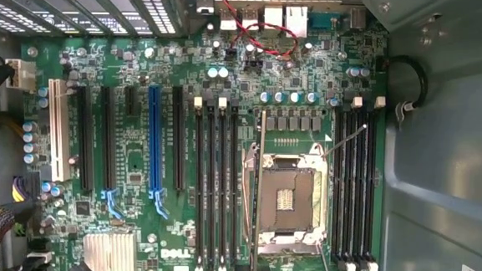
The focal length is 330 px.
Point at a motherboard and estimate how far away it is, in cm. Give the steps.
Location: (144, 127)
Endpoints: (38, 193), (382, 175)
Span in the image = sqrt((382 - 38)**2 + (193 - 175)**2) = 344 px
Actual span ~ 31.5 cm
Depth = focal length * actual span / span in the image = 330 * 31.5 / 344 = 30.2 cm
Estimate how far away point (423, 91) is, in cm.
24.8
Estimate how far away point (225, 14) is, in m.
0.274
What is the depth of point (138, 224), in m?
0.303
